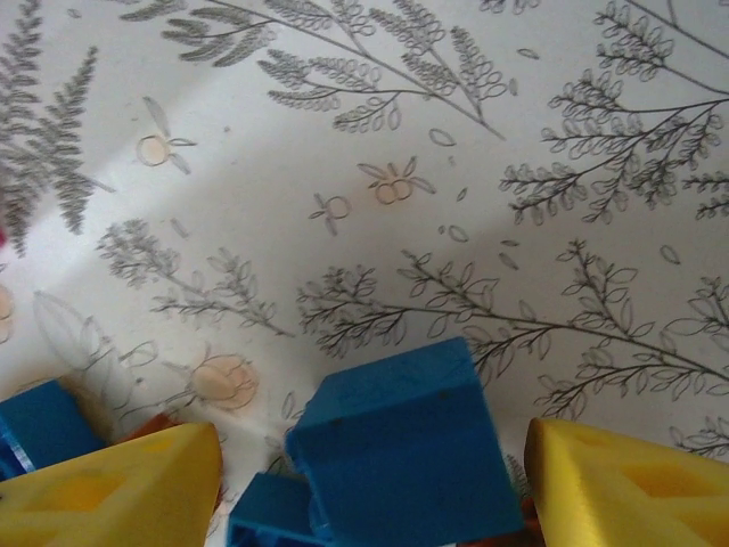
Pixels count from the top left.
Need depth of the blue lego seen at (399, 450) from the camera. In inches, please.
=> approximately 3.4 in
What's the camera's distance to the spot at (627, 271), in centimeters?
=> approximately 10.7 cm
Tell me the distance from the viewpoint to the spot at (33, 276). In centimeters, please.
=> approximately 12.6 cm
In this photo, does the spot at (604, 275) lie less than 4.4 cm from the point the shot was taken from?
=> nope
